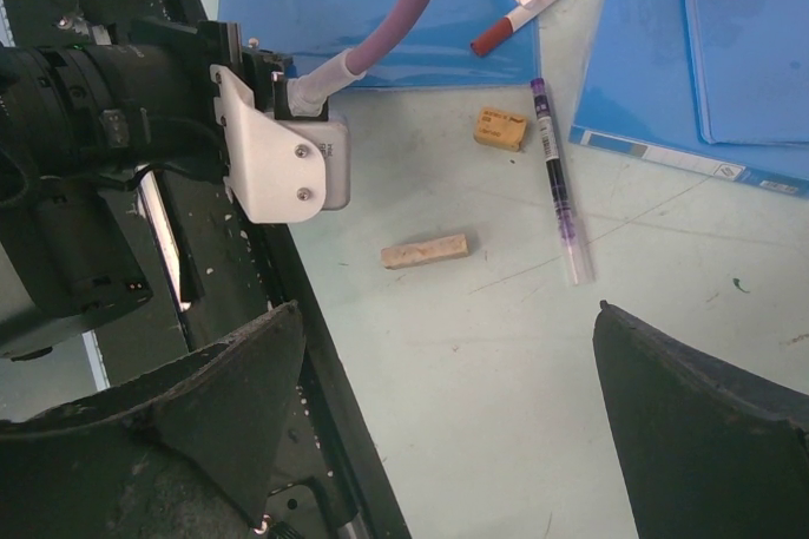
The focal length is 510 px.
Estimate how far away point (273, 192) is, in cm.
21.8
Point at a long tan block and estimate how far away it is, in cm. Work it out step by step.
Position in the image: (423, 249)
Edge pixels: (381, 259), (472, 243)
Size in the image = sqrt((472 - 381)^2 + (259 - 243)^2) = 92 px
True size: about 5.8 cm
Depth = focal length * true size / size in the image = 510 * 5.8 / 92 = 32.2 cm
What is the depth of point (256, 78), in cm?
23.0
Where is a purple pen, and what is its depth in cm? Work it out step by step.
Position in the image: (558, 181)
Edge pixels: (534, 79), (585, 282)
Size in the image = sqrt((585 - 534)^2 + (282 - 79)^2) = 209 px
True size: about 14.2 cm
Depth = focal length * true size / size in the image = 510 * 14.2 / 209 = 34.7 cm
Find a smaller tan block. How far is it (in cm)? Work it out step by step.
Position in the image: (501, 127)
Edge pixels: (475, 123), (525, 135)
Size in the image = sqrt((525 - 475)^2 + (135 - 123)^2) = 51 px
True size: about 3.3 cm
Depth = focal length * true size / size in the image = 510 * 3.3 / 51 = 33.0 cm
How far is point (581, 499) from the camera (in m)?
0.303
